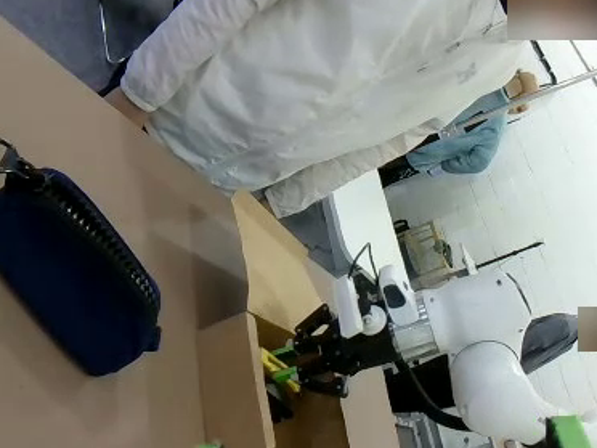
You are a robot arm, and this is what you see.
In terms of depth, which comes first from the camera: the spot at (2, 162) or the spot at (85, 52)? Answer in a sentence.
Looking at the spot at (2, 162) and the spot at (85, 52), what sits nearer the lens is the spot at (2, 162).
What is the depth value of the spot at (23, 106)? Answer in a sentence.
In this image, the depth of the spot at (23, 106) is roughly 60.4 centimeters.
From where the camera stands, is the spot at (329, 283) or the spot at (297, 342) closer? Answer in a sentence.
Checking the spot at (329, 283) against the spot at (297, 342), the one with less depth is the spot at (297, 342).
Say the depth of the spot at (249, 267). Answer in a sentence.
The spot at (249, 267) lies at roughly 77.3 centimeters from the camera.
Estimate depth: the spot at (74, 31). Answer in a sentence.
Looking through the camera, the spot at (74, 31) is about 229.8 centimeters away.
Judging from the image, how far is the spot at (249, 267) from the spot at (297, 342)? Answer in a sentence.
The spot at (249, 267) and the spot at (297, 342) are 12.6 centimeters apart.
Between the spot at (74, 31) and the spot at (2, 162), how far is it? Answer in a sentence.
The actual distance between the spot at (2, 162) and the spot at (74, 31) is close to 211.9 centimeters.
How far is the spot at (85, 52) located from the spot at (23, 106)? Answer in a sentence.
The distance from the spot at (85, 52) to the spot at (23, 106) is 191.8 centimeters.
